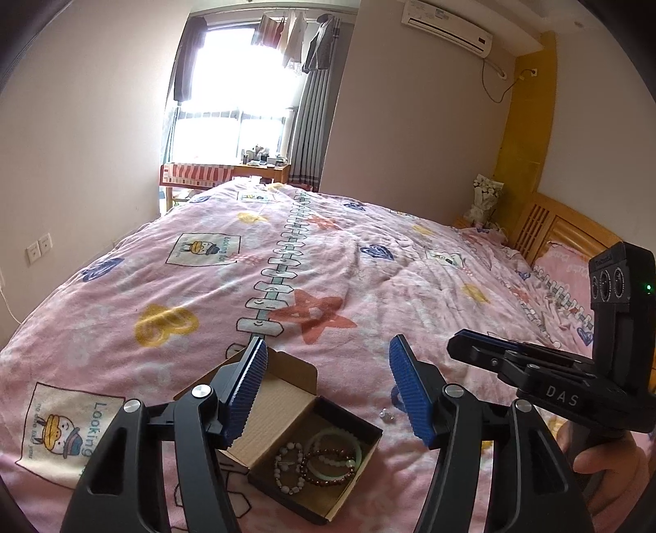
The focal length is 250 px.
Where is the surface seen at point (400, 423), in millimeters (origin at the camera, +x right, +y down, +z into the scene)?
(113, 216, 330)

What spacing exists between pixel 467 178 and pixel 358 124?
1.039m

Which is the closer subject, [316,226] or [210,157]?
[316,226]

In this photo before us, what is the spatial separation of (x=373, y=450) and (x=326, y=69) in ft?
8.006

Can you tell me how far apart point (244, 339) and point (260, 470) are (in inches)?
8.95

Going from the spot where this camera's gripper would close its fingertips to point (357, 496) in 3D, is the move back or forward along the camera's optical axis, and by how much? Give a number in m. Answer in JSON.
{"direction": "forward", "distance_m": 0.093}

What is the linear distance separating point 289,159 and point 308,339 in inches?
91.11

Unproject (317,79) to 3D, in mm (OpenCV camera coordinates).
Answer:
(-86, -1933, 1829)

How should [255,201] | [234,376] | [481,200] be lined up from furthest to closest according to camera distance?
[481,200] > [255,201] > [234,376]

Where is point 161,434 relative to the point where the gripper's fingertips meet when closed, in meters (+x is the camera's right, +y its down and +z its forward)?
(-0.056, 0.018, -0.069)

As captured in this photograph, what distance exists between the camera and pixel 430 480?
9.74 inches

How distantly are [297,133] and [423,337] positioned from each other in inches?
90.81

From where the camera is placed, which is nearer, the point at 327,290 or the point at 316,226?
the point at 327,290

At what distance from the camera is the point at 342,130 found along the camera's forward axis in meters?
1.709

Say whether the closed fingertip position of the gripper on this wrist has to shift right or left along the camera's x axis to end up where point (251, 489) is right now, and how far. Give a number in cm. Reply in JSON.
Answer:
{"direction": "left", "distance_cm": 8.4}

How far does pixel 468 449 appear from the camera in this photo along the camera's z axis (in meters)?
0.051

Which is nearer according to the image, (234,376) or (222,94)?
(234,376)

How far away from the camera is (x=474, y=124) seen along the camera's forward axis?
1.569 m

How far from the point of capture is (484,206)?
1689 millimetres

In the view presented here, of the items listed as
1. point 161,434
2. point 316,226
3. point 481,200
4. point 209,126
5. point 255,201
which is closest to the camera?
point 161,434

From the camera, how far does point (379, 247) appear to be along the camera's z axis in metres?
0.901

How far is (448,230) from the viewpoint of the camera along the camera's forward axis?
136.1 cm

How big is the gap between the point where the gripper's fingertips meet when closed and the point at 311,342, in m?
0.315

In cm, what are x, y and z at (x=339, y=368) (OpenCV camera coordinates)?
(2.1, 14.1, 39.6)

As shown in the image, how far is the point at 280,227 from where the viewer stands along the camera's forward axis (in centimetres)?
83.9

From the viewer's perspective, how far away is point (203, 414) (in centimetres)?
6.9

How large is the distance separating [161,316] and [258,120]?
258.3 centimetres
